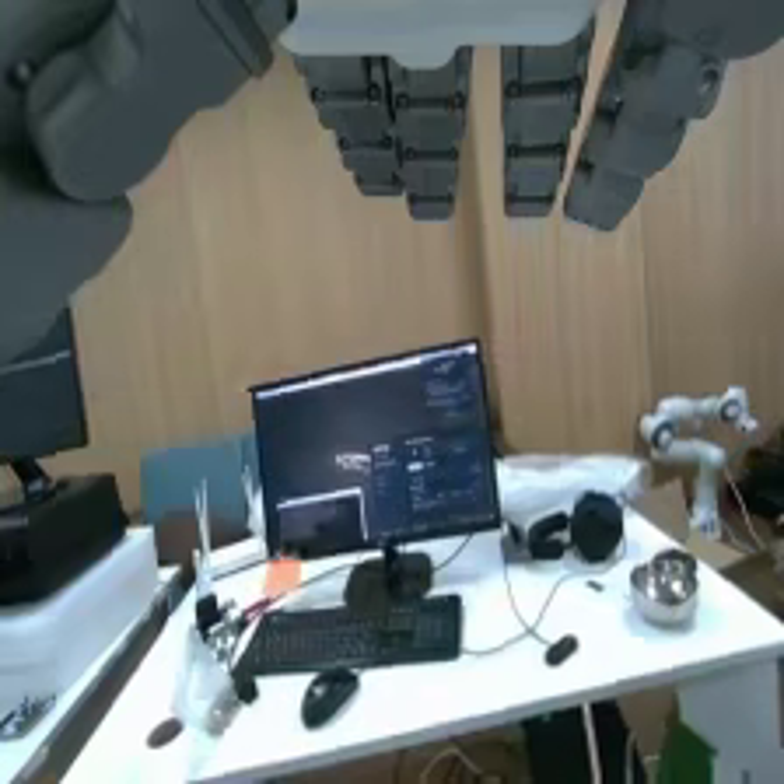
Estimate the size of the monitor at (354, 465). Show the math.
Real size ≈ 53.9 cm
Opposite edges: (265, 482), (492, 441)
Apparent size = √((492 − 265)² + (482 − 441)²) = 231 px
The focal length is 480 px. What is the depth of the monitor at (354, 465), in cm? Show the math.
Depth = focal length × real size ÷ apparent size = 480 × 53.9 ÷ 231 = 112.0 cm
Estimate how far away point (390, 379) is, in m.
1.113
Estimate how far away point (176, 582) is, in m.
1.432
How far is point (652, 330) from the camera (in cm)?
290.9
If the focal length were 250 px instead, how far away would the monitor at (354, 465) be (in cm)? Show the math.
Depth = focal length × real size ÷ apparent size = 250 × 53.9 ÷ 231 = 58.3 cm
